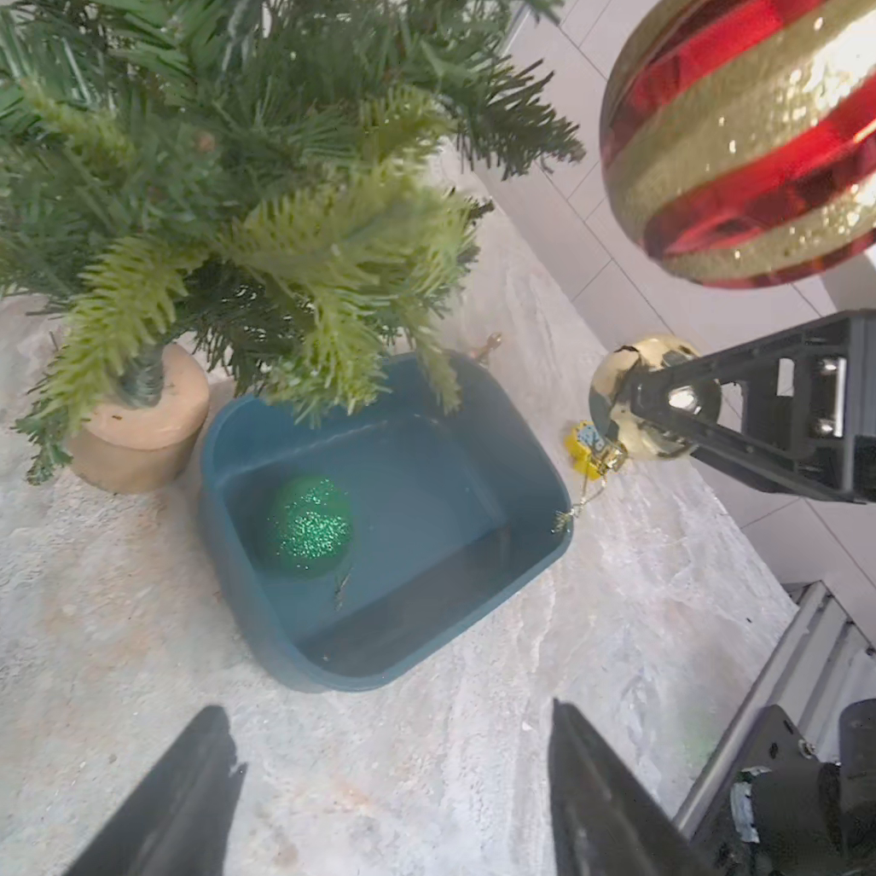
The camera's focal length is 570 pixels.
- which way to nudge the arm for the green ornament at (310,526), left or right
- left
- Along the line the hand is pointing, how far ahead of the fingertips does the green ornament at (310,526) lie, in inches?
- about 8.1 in
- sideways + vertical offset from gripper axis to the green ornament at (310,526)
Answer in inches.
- 2.0 in left, 5.2 in down
